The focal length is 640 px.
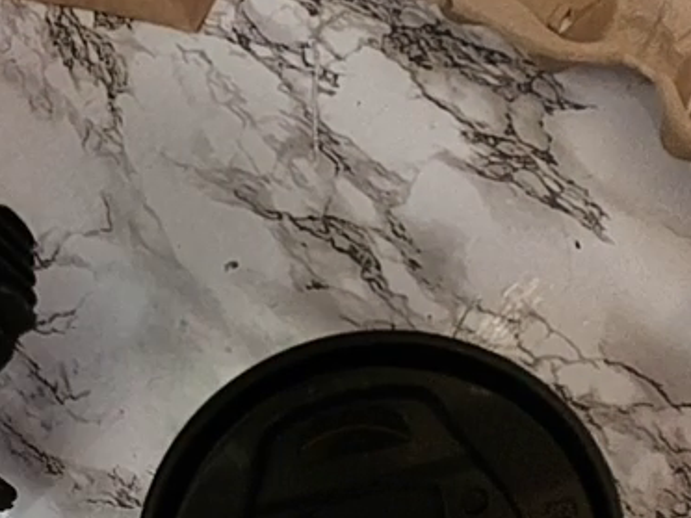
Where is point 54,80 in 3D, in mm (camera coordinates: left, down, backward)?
(127, -81, -257)

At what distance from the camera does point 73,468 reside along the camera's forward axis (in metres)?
0.209

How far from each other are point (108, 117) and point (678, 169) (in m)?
0.240

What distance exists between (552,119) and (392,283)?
97mm

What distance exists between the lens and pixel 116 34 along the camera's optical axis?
0.263m

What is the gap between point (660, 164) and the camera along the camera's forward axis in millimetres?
246

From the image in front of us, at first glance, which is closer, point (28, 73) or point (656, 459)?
point (656, 459)

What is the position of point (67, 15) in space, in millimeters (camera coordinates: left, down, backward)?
(127, -117, -268)

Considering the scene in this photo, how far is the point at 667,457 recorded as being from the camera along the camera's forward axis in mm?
213

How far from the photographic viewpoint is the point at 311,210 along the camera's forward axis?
239mm

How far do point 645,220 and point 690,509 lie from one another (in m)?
0.112

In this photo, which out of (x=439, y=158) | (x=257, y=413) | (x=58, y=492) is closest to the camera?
(x=257, y=413)

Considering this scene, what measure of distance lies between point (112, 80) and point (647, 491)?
27.0cm

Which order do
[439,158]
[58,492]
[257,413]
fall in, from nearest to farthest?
[257,413] → [58,492] → [439,158]

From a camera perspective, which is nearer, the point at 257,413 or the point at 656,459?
the point at 257,413

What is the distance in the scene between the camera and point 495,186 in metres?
0.242

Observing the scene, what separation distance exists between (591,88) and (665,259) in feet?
0.253

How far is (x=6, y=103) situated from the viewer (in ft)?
0.834

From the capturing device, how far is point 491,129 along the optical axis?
0.818 ft

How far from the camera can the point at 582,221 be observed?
23.8 cm

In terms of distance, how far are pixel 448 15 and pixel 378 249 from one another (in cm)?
11.2

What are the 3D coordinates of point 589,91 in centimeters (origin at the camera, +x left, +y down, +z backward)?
(-10.5, -7.0, -25.5)

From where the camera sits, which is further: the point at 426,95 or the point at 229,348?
the point at 426,95
